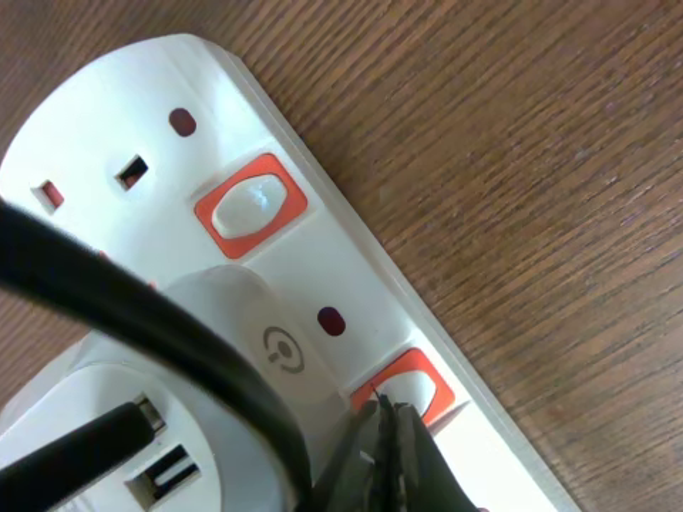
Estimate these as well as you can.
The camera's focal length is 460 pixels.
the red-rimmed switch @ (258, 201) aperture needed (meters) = 0.021
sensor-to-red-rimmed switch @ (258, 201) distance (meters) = 0.101
